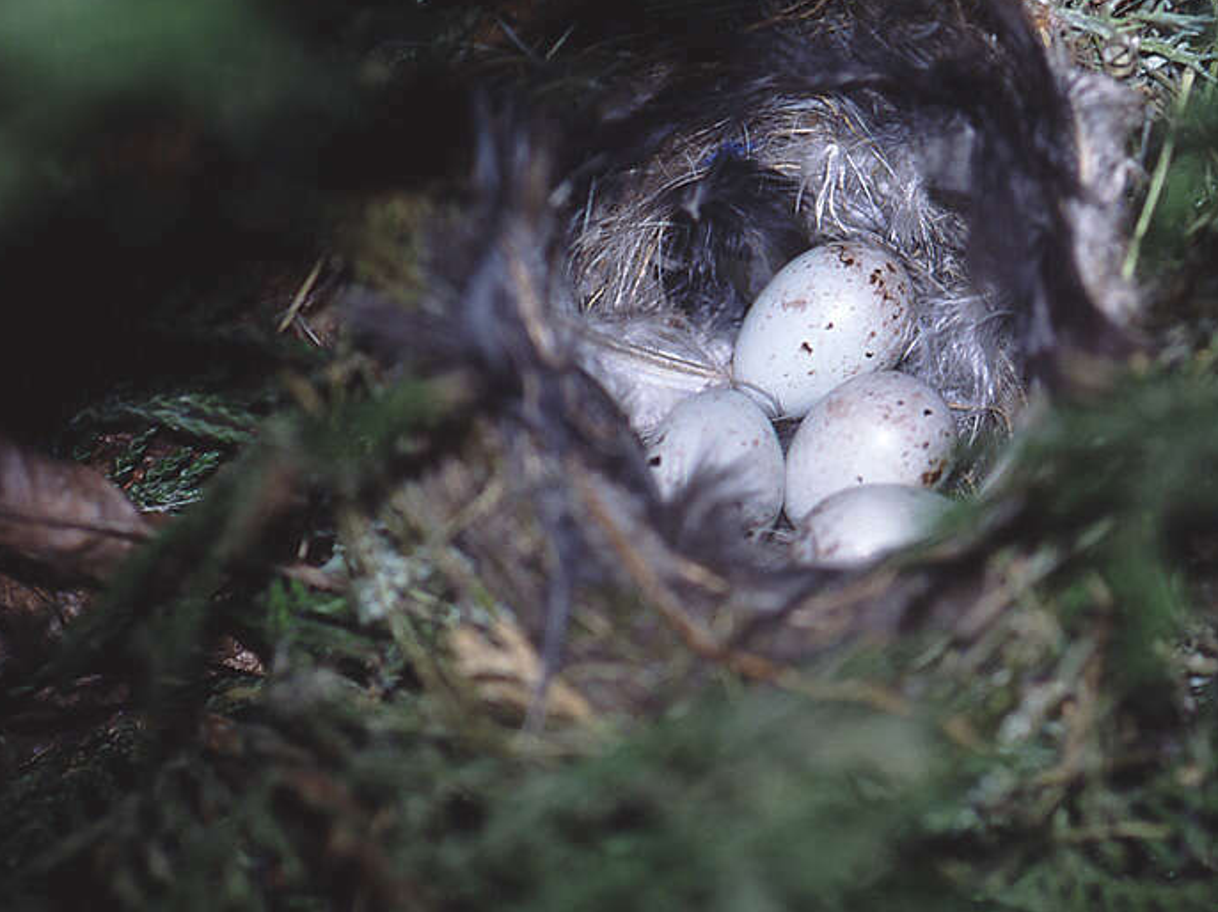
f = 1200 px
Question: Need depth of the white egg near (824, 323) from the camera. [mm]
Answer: 108 millimeters

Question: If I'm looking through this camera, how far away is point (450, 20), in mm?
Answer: 86 millimeters

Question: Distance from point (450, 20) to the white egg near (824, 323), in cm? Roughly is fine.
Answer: 4 centimeters

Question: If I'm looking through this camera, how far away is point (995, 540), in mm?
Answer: 71 millimeters

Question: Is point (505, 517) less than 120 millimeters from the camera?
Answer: yes

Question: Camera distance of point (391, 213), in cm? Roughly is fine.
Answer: 8 centimeters

